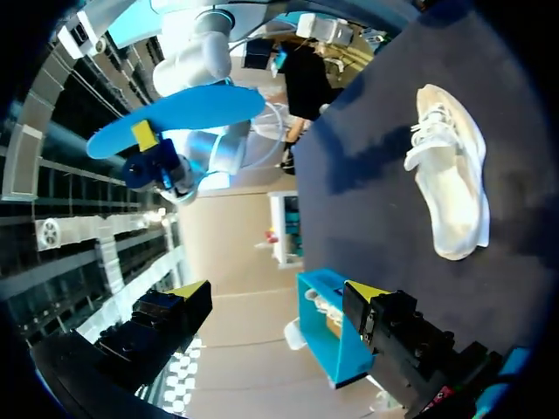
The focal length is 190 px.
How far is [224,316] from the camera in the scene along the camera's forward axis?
228.5 cm

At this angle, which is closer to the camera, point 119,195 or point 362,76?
point 362,76

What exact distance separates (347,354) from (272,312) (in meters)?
2.321

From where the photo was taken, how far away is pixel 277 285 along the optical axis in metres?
2.683

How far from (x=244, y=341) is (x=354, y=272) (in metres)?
2.206

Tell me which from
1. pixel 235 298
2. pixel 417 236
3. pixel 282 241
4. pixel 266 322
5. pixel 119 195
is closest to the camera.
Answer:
pixel 417 236

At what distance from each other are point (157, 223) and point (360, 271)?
7.329 meters

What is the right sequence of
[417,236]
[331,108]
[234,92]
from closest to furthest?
[234,92]
[417,236]
[331,108]

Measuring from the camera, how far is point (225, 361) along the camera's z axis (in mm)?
1617

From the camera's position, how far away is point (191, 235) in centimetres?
228.3

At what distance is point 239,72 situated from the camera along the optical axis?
6.602ft

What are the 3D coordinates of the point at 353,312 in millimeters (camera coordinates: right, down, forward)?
(41, 54, 84)

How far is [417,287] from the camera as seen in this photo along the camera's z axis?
29.9 cm

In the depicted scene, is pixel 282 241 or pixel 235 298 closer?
pixel 282 241

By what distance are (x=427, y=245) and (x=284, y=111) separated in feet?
4.646

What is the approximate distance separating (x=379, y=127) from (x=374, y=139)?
0.122 feet

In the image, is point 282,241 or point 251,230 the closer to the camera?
point 282,241

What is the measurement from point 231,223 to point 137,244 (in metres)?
4.854

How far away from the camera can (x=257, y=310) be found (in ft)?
8.010

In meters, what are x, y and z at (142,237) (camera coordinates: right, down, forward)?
(-4.528, 0.814, 4.954)

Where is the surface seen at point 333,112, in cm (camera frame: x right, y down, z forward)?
(20.3, -37.2, 58.3)

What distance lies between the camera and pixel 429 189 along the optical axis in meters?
0.203

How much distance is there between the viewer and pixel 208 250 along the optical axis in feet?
7.798
